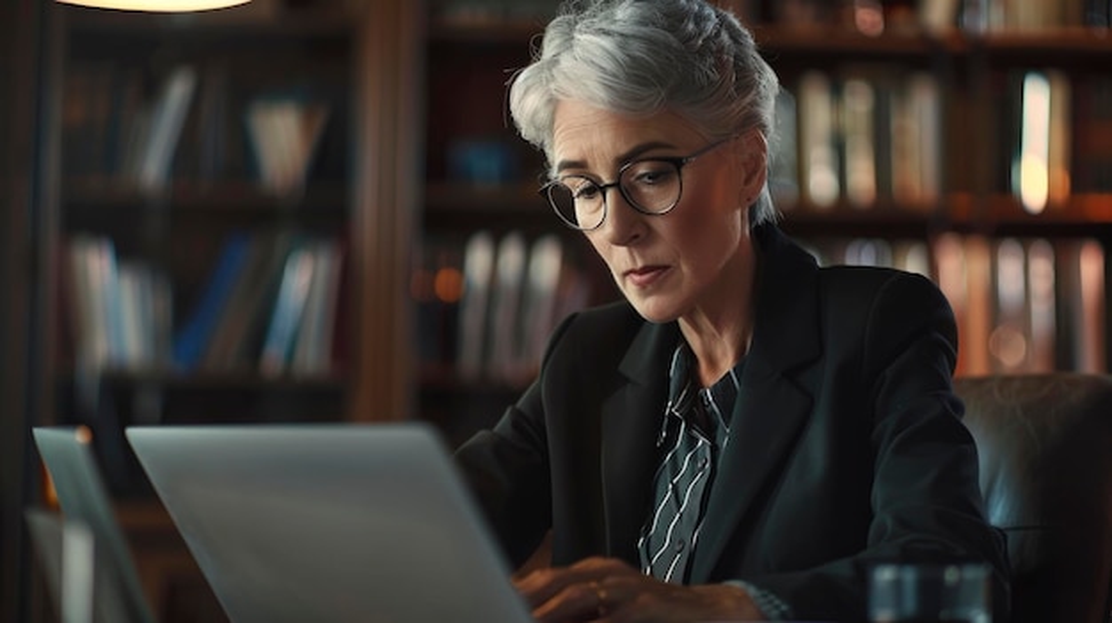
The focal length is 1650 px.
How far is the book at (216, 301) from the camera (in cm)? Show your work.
Edge pixels: (243, 233), (177, 370)
Real span ≈ 34.4 cm
Apparent span = √((243 − 177)² + (370 − 233)²) = 152 px
Depth = focal length × real span ÷ apparent span = 1650 × 34.4 ÷ 152 = 373.4 cm
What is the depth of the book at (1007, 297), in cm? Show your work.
Edge pixels: (1009, 238), (1008, 372)
Real span ≈ 29.7 cm
Apparent span = √((1009 − 1008)² + (372 − 238)²) = 134 px
Depth = focal length × real span ÷ apparent span = 1650 × 29.7 ÷ 134 = 365.7 cm
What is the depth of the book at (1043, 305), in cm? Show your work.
Edge pixels: (1042, 239), (1041, 371)
Real span ≈ 29.3 cm
Apparent span = √((1042 − 1041)² + (371 − 239)²) = 132 px
Depth = focal length × real span ÷ apparent span = 1650 × 29.3 ÷ 132 = 366.2 cm
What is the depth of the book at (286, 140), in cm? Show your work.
Edge pixels: (286, 97), (286, 195)
Real span ≈ 22.2 cm
Apparent span = 195 − 97 = 98 px
Depth = focal length × real span ÷ apparent span = 1650 × 22.2 ÷ 98 = 373.8 cm
